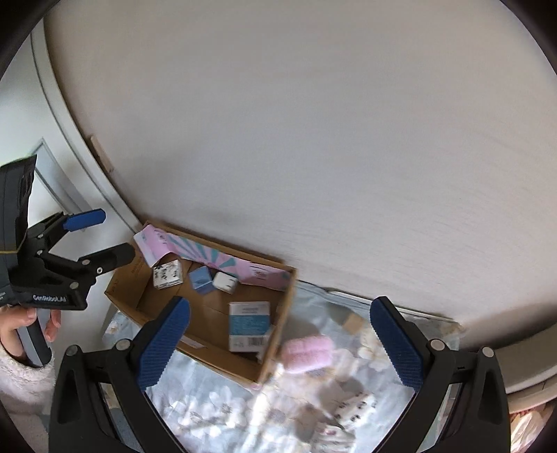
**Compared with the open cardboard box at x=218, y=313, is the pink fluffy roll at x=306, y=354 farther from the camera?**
No.

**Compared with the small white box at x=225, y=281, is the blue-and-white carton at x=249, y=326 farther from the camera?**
No.

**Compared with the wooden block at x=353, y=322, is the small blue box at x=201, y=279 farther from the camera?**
Yes.

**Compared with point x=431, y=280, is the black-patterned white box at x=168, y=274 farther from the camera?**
Yes.

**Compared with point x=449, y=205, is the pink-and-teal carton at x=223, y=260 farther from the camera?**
Yes.

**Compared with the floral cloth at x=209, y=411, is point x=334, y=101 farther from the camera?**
No.

